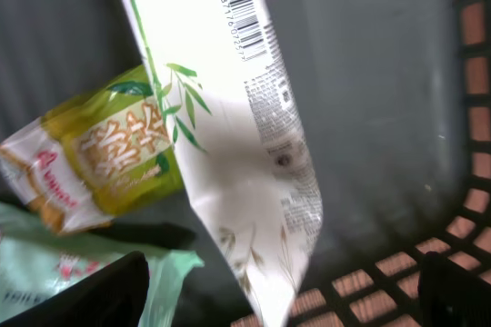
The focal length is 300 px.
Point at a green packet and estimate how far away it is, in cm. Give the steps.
Position in the image: (88, 166)
Edge pixels: (64, 103), (119, 214)
Span in pixels = √((119 − 64)² + (214 − 103)²) = 124 px
True span ≈ 5.7 cm
Distance = focal length × true span ÷ span in pixels = 300 × 5.7 ÷ 124 = 13.8 cm
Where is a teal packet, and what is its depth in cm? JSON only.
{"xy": [37, 262], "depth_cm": 14.3}
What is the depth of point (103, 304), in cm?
7.5
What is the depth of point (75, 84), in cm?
15.8
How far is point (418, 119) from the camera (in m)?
0.229
